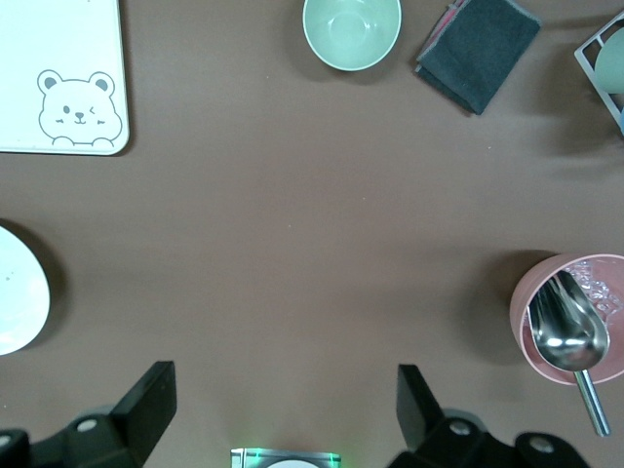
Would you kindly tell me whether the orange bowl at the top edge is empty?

It looks empty, but it's mint green, not orange.

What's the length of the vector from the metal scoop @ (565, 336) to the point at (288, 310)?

around 0.409 meters

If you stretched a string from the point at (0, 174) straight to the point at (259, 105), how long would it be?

around 0.396 meters

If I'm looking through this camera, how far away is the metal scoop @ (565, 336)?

around 0.536 meters

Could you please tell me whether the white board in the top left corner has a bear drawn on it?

Yes, it does.

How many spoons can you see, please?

There is one spoon.

